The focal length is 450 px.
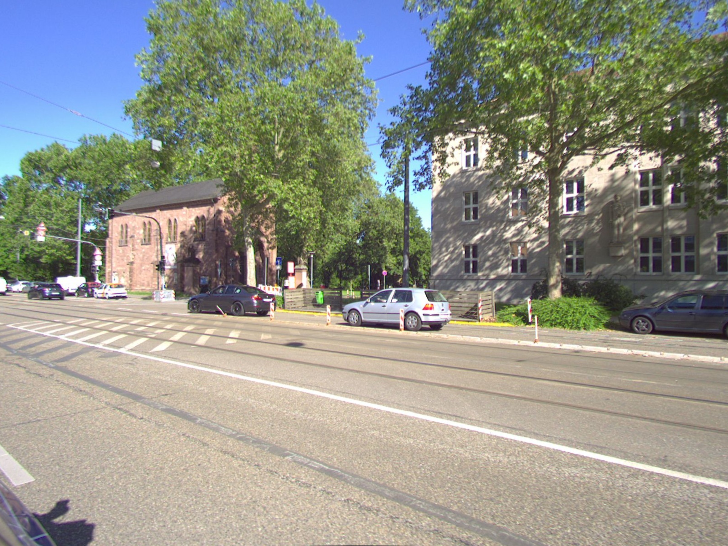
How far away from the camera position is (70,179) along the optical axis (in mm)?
64141

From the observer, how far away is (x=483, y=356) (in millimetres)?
10259

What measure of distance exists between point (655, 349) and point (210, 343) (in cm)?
1196

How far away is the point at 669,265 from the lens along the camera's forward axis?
77.5 ft

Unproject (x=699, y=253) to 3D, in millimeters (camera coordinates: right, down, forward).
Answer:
(16771, -932, 22743)

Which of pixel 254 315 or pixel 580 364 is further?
pixel 254 315

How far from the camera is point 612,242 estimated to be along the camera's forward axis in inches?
979

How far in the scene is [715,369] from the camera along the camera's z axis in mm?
8800

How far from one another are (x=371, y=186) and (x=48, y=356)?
55.2 metres

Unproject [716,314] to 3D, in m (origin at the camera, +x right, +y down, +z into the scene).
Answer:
(10.80, 1.23, 13.97)

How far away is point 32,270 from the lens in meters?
71.2

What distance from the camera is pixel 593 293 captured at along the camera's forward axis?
22.3 m

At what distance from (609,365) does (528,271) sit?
84.2ft

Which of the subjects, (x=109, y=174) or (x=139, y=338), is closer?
(x=139, y=338)

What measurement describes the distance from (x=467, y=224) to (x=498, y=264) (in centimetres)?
350

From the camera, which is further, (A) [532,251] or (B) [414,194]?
(A) [532,251]

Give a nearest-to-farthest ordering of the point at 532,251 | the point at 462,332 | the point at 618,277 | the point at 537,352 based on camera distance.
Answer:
the point at 537,352
the point at 462,332
the point at 618,277
the point at 532,251

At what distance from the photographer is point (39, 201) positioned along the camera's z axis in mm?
63681

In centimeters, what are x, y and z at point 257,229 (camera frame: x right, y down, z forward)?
(-903, -362, 3854)

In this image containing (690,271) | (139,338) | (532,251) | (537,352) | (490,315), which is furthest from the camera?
(532,251)

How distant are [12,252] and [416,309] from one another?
3517 inches

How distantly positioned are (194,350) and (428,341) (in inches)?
248

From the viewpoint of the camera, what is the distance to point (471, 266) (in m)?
35.7
